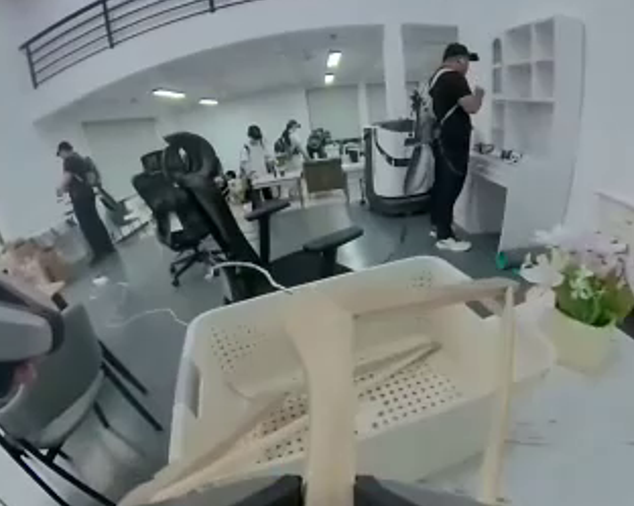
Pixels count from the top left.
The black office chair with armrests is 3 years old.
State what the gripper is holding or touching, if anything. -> A pale beige object with long, thin arms
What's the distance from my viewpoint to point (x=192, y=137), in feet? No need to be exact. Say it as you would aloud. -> three feet
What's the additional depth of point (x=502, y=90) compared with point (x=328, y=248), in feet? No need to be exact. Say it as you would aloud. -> five feet
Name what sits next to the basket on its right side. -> A pale yellow-green pot with flowers and green leaves sits to the right of the basket.
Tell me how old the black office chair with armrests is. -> 3 years
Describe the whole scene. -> A white perforated basket is in the foreground, with a pale beige object in front of it and a pot of flowers to its right. Behind it is a bright room with black office chairs, a grey chair on the left, desks and a white shelving unit. Several people are standing in the background, including one in dark clothes and a cap near the shelves.
